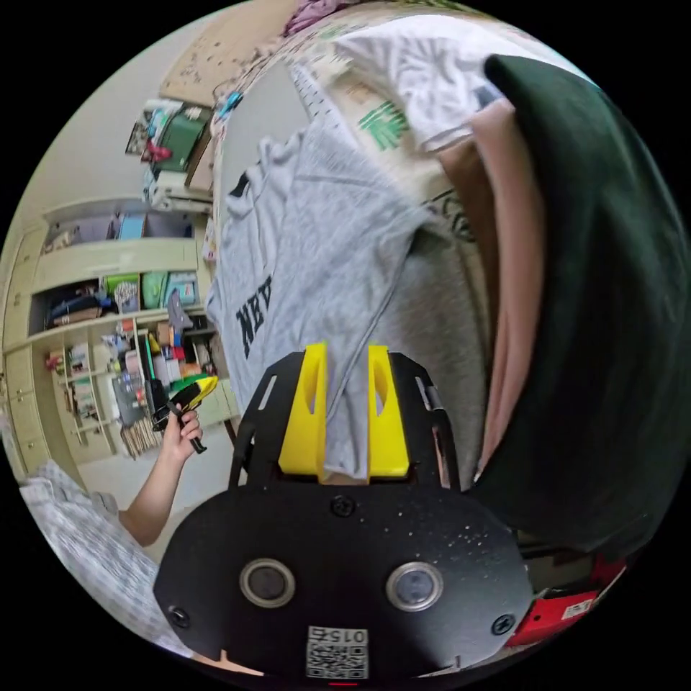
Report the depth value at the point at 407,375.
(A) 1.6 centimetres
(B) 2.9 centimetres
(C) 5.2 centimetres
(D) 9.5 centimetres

D

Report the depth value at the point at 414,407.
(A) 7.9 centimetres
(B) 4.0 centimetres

A

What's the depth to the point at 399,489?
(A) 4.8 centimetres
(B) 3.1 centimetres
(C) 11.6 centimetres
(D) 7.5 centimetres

A

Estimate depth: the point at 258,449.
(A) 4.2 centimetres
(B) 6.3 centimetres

B

